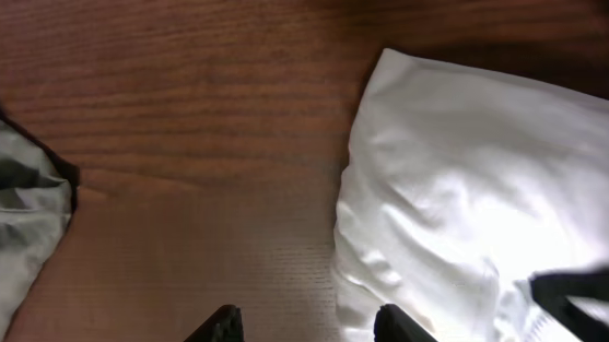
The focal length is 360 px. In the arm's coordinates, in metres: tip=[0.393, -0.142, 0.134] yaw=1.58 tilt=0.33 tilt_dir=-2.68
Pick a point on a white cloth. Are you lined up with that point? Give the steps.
White cloth: pixel (500, 185)
Going straight down, the gripper lands at: (335, 231)
Error right in the image ≈ 0.075 m
Error up in the image ≈ 0.029 m
Image right, in the arm's axes = (cos(yaw), sin(yaw)) = (cos(1.58), sin(1.58)) = (-0.009, 1.000)
Image up, in the arm's axes = (-sin(yaw), cos(yaw)) = (-1.000, -0.009)
Move = error right × image right + error up × image up = 0.075 × (-0.009, 1.000) + 0.029 × (-1.000, -0.009) = (-0.030, 0.075) m
New position = tip + move = (0.393, -0.142) + (-0.030, 0.075) = (0.363, -0.067) m
Length of the move = √((-0.030)² + 0.075²) = 0.081 m
Lined up (within 0.02 m)? 0.081 ≥ 0.02, so no
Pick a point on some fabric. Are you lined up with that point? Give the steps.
Fabric: pixel (14, 192)
Going straight down, the gripper lands at: (335, 231)
Error right in the image ≈ -0.221 m
Error up in the image ≈ 0.011 m
Image right, in the arm's axes = (cos(yaw), sin(yaw)) = (cos(1.58), sin(1.58)) = (-0.009, 1.000)
Image up, in the arm's axes = (-sin(yaw), cos(yaw)) = (-1.000, -0.009)
Move = error right × image right + error up × image up = -0.221 × (-0.009, 1.000) + 0.011 × (-1.000, -0.009) = (-0.009, -0.221) m
New position = tip + move = (0.393, -0.142) + (-0.009, -0.221) = (0.384, -0.363) m
Length of the move = √((-0.009)² + (-0.221)²) = 0.221 m
Lined up (within 0.02 m)? 0.221 ≥ 0.02, so no
